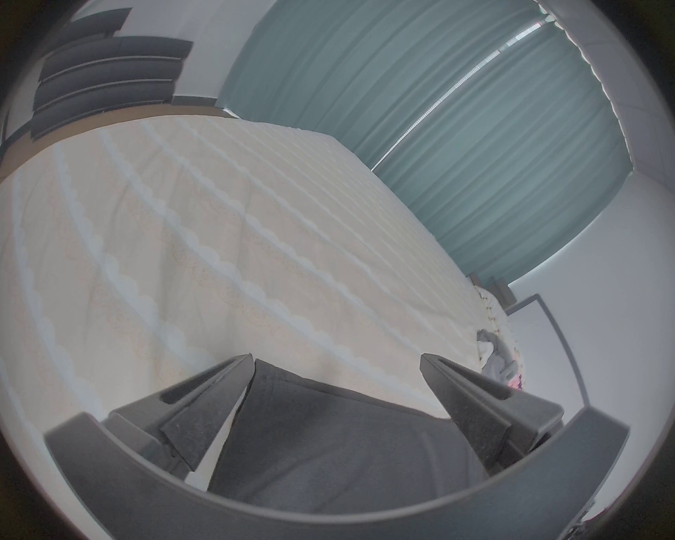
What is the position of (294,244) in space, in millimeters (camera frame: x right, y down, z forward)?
(-55, -34, 235)

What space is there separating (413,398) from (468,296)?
86.3cm

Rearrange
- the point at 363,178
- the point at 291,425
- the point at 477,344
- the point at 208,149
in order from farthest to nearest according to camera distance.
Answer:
the point at 363,178 → the point at 477,344 → the point at 208,149 → the point at 291,425

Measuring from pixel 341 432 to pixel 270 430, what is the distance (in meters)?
0.065

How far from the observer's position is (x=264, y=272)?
18.2 cm

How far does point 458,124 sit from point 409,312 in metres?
1.396

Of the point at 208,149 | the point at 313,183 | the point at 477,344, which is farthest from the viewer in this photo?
the point at 477,344

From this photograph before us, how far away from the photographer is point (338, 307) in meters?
0.220

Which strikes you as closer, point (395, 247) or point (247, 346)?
point (247, 346)

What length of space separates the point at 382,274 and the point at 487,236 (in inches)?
60.80

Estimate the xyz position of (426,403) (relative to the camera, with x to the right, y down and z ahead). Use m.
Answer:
(0.135, 0.199, 0.221)

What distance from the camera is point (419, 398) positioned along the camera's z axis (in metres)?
0.216

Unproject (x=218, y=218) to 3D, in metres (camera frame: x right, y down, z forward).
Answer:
(-0.132, -0.059, 0.179)

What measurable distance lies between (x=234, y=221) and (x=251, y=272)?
0.071 meters

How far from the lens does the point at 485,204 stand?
1.134m

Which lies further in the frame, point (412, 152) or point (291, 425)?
point (412, 152)

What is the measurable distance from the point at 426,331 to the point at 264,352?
31.2cm

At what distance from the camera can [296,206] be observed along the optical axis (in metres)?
0.286

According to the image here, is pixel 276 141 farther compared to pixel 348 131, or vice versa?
pixel 348 131

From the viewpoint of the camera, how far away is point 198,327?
0.114 meters

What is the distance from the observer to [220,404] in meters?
0.058

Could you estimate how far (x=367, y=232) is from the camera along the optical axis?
1.320 feet

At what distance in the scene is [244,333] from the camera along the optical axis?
0.446ft
